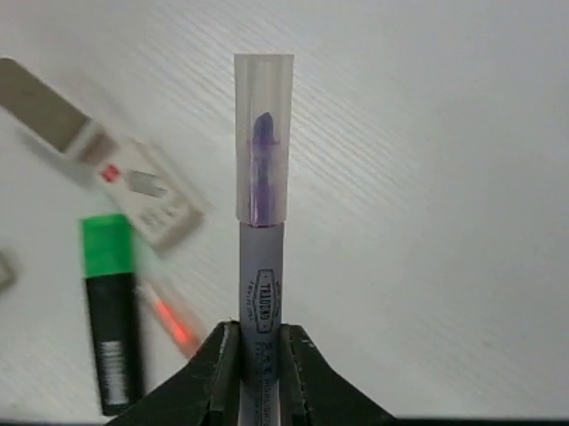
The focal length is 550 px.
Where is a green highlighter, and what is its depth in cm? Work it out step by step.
Location: (110, 271)
Opposite edges: (88, 317), (137, 312)
Size in the image = √((137 − 88)² + (317 − 312)²) = 49 px
True size ≈ 2.5 cm
Distance = focal length × true size / size in the image = 550 × 2.5 / 49 = 28.1 cm
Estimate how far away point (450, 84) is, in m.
0.289
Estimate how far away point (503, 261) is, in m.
0.276
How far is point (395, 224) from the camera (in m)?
0.285
